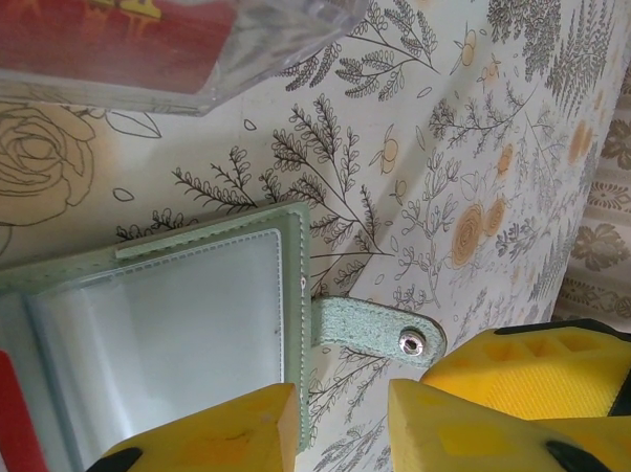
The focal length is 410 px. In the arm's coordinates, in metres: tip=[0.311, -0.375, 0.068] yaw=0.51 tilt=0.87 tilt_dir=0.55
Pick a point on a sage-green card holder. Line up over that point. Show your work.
Sage-green card holder: pixel (128, 337)
Going straight down, the gripper lands at: (228, 330)
Offset right in the image: about -0.027 m
Offset up in the image: about 0.012 m
Image right, in the arm's axes = (cos(yaw), sin(yaw)) = (cos(0.51), sin(0.51)) = (0.873, 0.488)
Image up, in the arm's axes = (-sin(yaw), cos(yaw)) = (-0.488, 0.873)
Move = offset right * image right + offset up * image up = -0.027 * (0.873, 0.488) + 0.012 * (-0.488, 0.873) = (-0.029, -0.003) m
New position = tip + move = (0.311, -0.375) + (-0.029, -0.003) = (0.282, -0.378) m
Length of the move = sqrt((-0.029)^2 + (-0.003)^2) = 0.029 m
Lined up before moving (within 0.02 m)? 0.029 >= 0.02, so no
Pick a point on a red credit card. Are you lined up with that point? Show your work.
Red credit card: pixel (151, 44)
Going straight down, the gripper lands at: (228, 330)
Offset right in the image: about -0.016 m
Offset up in the image: about 0.074 m
Image right, in the arm's axes = (cos(yaw), sin(yaw)) = (cos(0.51), sin(0.51)) = (0.873, 0.488)
Image up, in the arm's axes = (-sin(yaw), cos(yaw)) = (-0.488, 0.873)
Move = offset right * image right + offset up * image up = -0.016 * (0.873, 0.488) + 0.074 * (-0.488, 0.873) = (-0.050, 0.057) m
New position = tip + move = (0.311, -0.375) + (-0.050, 0.057) = (0.261, -0.318) m
Length of the move = sqrt((-0.050)^2 + 0.057^2) = 0.076 m
Lined up (within 0.02 m)? 0.076 >= 0.02, so no
